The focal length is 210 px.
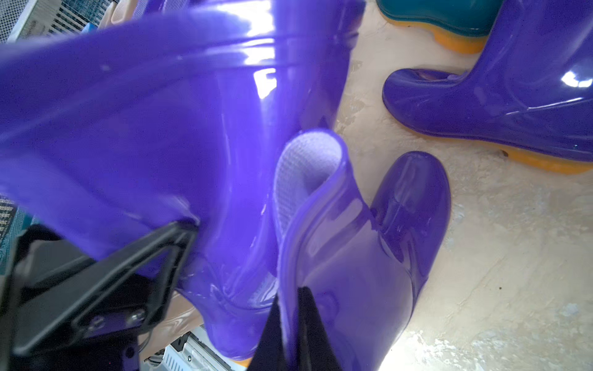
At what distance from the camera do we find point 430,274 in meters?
0.269

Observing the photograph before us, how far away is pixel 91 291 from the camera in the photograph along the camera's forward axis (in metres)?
0.094

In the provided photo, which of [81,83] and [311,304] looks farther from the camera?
[311,304]

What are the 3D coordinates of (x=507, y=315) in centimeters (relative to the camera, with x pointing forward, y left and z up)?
(22.8, -23.5, -13.4)

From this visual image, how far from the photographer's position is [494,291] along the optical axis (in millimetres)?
237

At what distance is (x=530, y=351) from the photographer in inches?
8.43

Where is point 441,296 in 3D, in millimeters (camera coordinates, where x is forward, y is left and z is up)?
(258, -184, -130)

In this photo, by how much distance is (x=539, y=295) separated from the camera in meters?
0.220

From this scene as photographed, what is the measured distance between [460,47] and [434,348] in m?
0.381

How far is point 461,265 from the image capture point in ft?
0.840

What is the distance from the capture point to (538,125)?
21.4 cm

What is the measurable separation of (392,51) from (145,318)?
0.463 metres

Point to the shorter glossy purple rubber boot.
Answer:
[340,256]

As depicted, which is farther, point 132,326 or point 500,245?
point 500,245

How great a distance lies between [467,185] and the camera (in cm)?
27.2

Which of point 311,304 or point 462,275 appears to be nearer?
point 311,304

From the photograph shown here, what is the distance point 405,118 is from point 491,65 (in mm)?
109

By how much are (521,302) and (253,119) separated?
33.2cm
